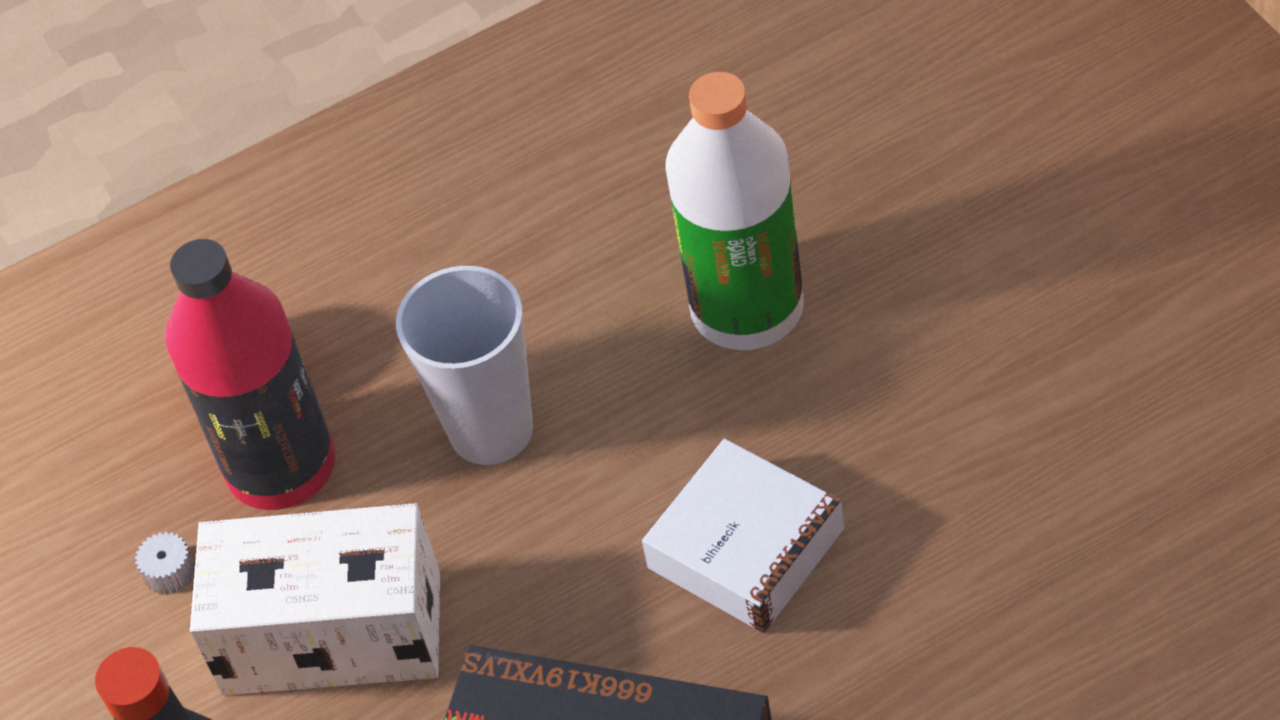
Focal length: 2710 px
Give an estimate of the distance between pixel x=1145, y=417 and pixel x=1275, y=604. (in m)
=> 0.14 metres
What's the camera's distance to the box @ x=317, y=600? (in m)
=> 1.43 metres
Please determine how far apart pixel x=287, y=283 and the cup @ x=462, y=333 are. (in m)
=> 0.16 metres
